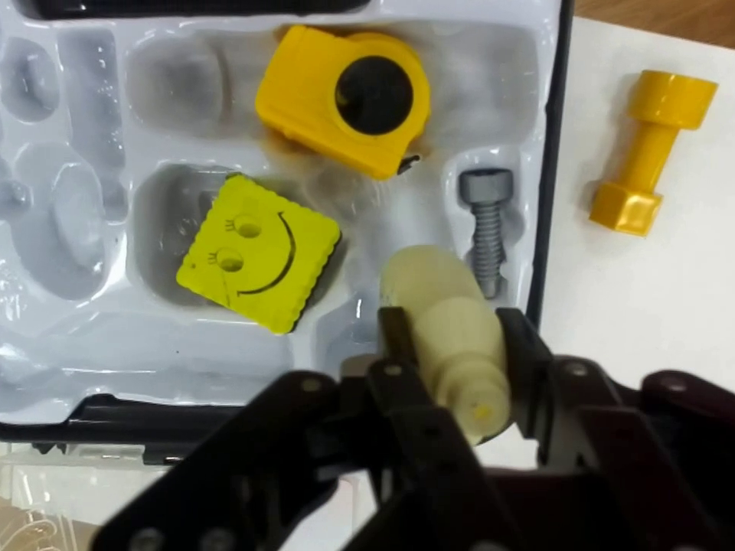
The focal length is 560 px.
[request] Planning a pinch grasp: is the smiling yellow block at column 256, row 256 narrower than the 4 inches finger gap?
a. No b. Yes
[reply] b
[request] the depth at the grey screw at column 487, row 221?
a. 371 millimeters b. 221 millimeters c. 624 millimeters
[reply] b
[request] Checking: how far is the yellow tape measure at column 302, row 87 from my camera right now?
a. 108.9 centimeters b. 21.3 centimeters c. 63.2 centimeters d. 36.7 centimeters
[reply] b
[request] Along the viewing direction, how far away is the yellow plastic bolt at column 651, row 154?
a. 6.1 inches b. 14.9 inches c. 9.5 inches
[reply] c
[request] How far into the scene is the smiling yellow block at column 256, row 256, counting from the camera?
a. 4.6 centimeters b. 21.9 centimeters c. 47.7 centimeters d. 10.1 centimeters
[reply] b
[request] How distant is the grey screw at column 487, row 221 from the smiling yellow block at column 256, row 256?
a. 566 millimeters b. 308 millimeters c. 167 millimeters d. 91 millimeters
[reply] d
